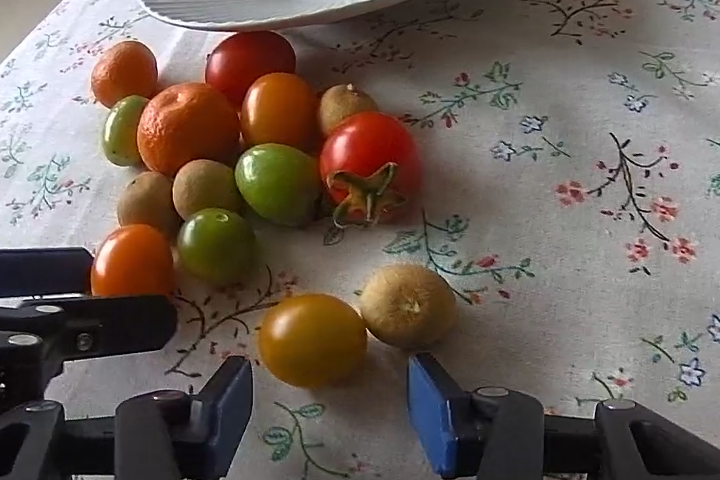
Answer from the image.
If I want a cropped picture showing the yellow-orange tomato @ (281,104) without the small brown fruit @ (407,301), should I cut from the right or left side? right
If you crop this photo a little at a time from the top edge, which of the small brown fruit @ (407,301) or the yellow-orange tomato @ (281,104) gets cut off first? the yellow-orange tomato
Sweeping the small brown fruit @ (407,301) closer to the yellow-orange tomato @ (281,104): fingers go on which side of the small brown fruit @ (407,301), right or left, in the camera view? right
